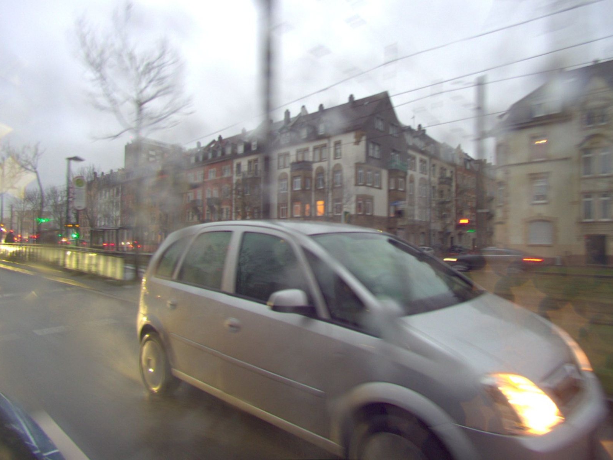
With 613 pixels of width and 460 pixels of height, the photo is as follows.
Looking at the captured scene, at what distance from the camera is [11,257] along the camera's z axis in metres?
22.0

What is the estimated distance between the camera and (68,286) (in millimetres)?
12194

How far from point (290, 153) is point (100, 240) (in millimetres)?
26116

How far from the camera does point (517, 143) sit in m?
33.3

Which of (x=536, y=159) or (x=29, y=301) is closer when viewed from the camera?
(x=29, y=301)

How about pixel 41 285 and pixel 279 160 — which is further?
pixel 279 160

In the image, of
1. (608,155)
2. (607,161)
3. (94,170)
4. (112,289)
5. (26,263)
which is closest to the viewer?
(112,289)

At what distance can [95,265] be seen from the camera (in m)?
13.3

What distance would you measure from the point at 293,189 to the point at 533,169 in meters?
29.0

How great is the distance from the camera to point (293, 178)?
52.1m

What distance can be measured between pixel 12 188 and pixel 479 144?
93.9 feet

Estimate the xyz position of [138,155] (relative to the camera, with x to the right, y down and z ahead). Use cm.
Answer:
(-529, -229, 1233)

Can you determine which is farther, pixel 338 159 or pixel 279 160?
pixel 279 160

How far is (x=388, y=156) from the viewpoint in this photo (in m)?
49.5

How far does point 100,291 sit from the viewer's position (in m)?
11.0

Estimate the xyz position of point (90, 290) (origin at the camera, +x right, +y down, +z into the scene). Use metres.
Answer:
(-6.04, 1.66, 11.04)

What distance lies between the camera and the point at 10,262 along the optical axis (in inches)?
836

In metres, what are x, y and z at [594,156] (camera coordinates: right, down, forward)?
(22.99, -5.68, 29.41)

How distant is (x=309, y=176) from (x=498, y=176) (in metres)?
23.5

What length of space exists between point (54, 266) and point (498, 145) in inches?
1395

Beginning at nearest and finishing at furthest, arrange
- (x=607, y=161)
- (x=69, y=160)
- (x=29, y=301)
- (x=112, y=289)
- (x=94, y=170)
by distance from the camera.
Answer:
(x=29, y=301)
(x=112, y=289)
(x=69, y=160)
(x=607, y=161)
(x=94, y=170)

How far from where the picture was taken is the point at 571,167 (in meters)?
30.4

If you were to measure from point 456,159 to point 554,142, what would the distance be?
3512 cm
